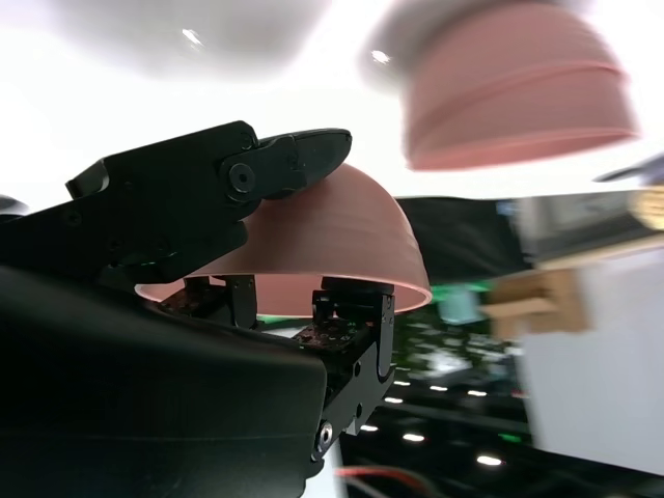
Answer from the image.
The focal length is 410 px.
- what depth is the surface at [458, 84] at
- 0.199 m
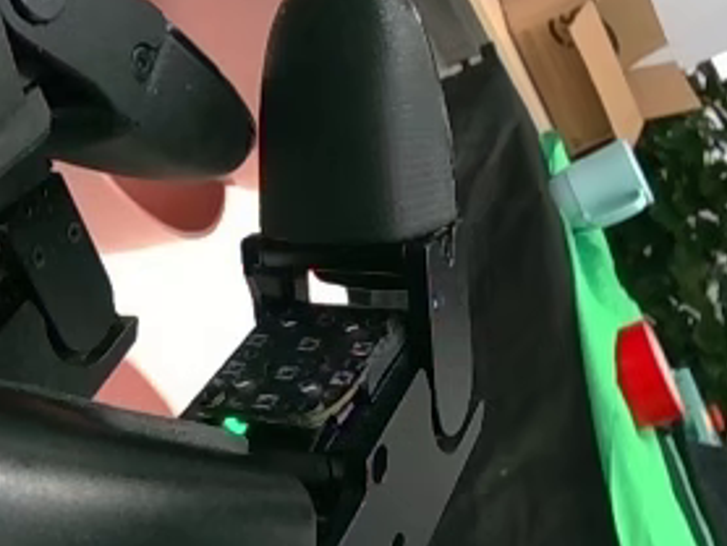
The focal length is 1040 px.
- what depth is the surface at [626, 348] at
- 0.998 m
